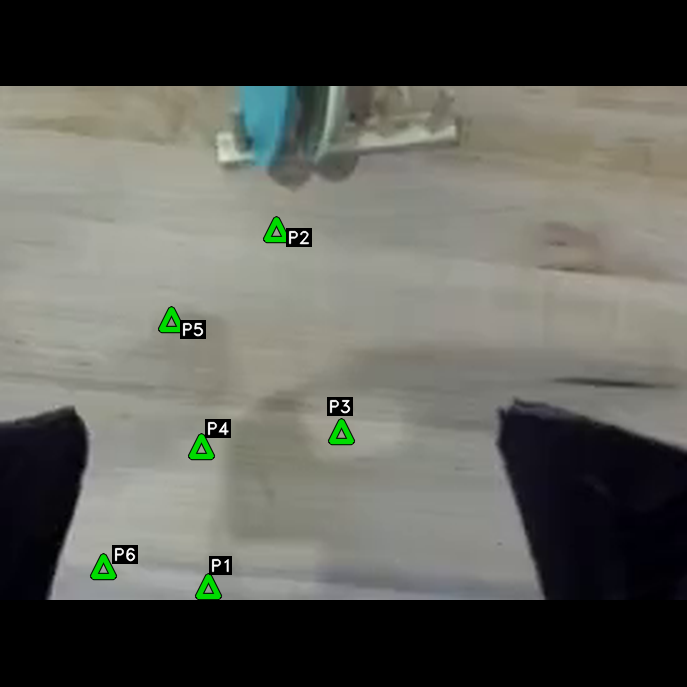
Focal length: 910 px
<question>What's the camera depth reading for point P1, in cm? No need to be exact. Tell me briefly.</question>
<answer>Estimated at 48 centimeters.</answer>
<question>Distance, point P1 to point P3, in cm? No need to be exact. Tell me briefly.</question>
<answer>approx 11 centimeters</answer>
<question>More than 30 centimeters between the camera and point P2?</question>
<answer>yes</answer>
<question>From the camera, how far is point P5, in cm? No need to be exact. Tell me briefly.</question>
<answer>I'd say 48 centimeters.</answer>
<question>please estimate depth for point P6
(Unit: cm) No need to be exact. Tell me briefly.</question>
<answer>It's about 47 centimeters away.</answer>
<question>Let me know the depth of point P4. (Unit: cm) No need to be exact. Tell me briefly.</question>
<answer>Roughly 48 centimeters from the viewpoint.</answer>
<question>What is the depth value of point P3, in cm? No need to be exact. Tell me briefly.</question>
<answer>Roughly 49 centimeters from the viewpoint.</answer>
